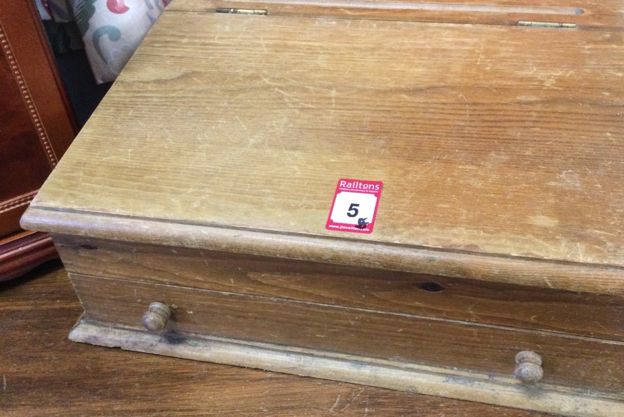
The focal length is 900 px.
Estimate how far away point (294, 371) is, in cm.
80.7
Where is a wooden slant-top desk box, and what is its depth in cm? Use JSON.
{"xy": [414, 171], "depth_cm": 72.6}
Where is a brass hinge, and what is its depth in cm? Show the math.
Pixel: (546, 24)
Endpoints: (517, 23), (576, 25)
Apparent size = sqrt((576 - 517)^2 + (25 - 23)^2) = 59 px
True size ≈ 5.6 cm
Depth = focal length * true size / apparent size = 900 * 5.6 / 59 = 85.4 cm
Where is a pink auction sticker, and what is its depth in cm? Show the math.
Pixel: (354, 206)
Endpoints: (338, 231), (371, 181)
Apparent size = sqrt((371 - 338)^2 + (231 - 181)^2) = 60 px
True size ≈ 4.7 cm
Depth = focal length * true size / apparent size = 900 * 4.7 / 60 = 70.5 cm
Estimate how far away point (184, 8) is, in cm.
90.7
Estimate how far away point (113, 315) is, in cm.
83.9
